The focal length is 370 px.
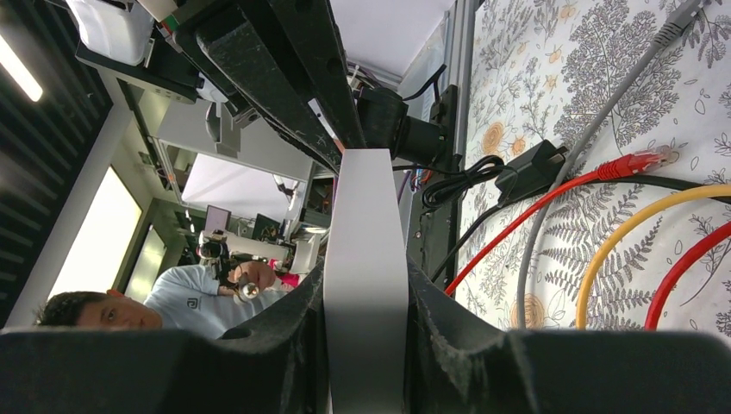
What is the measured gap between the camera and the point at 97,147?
12.727 ft

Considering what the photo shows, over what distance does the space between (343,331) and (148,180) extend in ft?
17.201

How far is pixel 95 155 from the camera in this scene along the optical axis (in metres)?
3.850

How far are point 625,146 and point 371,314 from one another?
0.263m

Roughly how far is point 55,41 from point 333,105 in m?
4.194

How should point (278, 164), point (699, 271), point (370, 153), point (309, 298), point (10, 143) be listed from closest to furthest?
1. point (309, 298)
2. point (370, 153)
3. point (699, 271)
4. point (278, 164)
5. point (10, 143)

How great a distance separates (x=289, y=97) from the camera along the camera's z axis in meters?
0.172

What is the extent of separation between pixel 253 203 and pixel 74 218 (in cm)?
190.9

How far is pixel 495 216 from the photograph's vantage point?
1.297 ft

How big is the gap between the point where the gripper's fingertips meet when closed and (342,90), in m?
0.085

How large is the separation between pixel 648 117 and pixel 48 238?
15.131 ft

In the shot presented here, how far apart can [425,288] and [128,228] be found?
534.2 centimetres

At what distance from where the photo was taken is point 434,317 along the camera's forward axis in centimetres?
8.2

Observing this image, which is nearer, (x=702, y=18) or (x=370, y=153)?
(x=370, y=153)

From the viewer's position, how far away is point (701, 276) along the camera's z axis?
202 mm

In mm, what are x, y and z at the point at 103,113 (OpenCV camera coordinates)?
(-2850, -1048, 3949)

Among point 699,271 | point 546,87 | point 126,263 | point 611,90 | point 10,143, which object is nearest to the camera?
point 699,271

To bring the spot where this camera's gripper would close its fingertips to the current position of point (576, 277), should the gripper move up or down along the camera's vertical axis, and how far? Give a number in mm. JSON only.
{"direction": "down", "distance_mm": 31}

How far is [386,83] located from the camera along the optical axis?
2.858ft

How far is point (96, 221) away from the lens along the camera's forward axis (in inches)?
156.01

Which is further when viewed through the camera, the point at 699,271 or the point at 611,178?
the point at 611,178

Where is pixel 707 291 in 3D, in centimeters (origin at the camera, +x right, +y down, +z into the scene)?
(18.1, 4.3, 19.8)

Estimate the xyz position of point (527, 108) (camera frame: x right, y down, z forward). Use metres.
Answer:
(0.166, -0.108, 0.388)

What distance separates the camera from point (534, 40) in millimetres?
412

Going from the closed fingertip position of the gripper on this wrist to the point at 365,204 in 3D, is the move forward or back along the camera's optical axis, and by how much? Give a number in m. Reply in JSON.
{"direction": "back", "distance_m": 0.020}

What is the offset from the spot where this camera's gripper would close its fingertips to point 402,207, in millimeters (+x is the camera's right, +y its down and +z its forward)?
(59, -25, 507)

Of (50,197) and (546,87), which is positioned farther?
(50,197)
